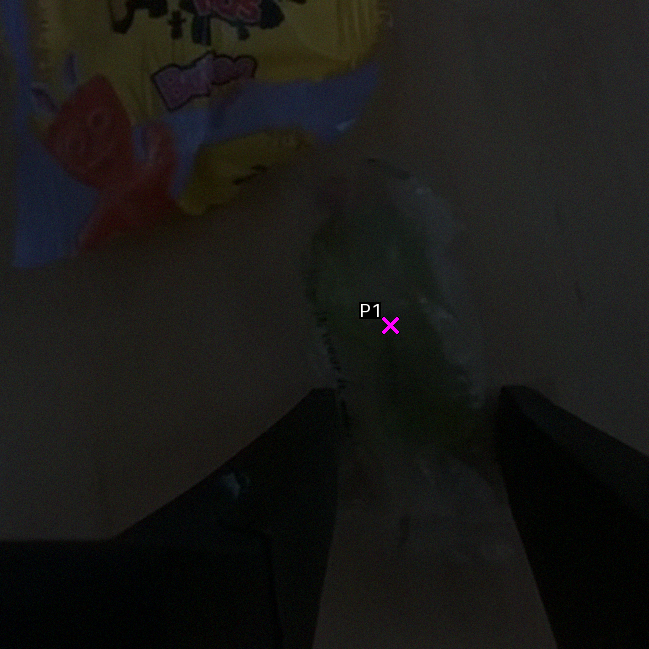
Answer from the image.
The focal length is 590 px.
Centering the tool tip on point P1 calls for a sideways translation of 1 cm to the left.
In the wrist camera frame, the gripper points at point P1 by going up.
